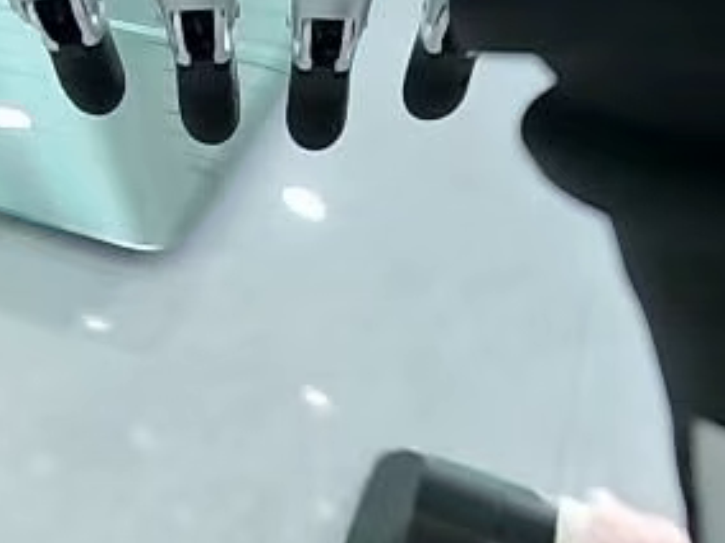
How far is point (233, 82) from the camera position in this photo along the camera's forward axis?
17.8 cm

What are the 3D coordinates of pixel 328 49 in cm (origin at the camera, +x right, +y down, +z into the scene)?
(-0.7, -4.6, 16.2)

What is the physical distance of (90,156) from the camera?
40.9 centimetres

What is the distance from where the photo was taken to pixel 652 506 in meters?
0.314

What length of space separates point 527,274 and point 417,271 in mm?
50

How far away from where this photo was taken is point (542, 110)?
0.265 ft

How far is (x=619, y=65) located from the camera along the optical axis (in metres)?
0.068

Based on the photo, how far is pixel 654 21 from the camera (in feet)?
0.207

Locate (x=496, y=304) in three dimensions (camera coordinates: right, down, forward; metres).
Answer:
(0.059, 0.015, 0.369)

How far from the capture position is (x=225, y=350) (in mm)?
349

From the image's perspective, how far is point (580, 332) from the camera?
0.361 m

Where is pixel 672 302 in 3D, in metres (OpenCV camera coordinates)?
(0.030, 0.003, 0.082)

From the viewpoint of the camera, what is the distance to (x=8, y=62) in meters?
0.448
